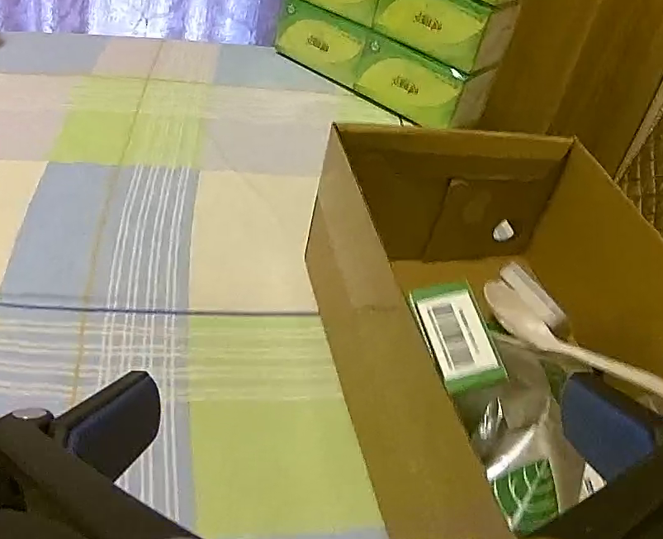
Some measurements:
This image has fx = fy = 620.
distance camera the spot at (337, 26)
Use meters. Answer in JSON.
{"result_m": 0.684}

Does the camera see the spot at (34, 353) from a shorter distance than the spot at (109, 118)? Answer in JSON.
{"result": true}

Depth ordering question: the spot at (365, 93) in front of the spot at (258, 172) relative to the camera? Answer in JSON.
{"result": false}

